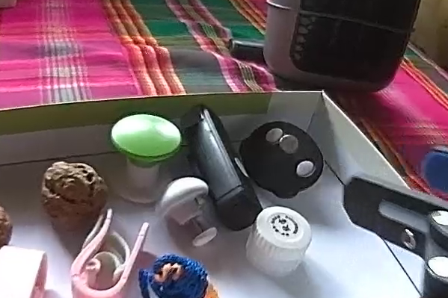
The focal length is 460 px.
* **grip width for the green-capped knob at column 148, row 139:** 0.033m.
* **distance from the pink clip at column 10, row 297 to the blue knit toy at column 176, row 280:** 0.061m.
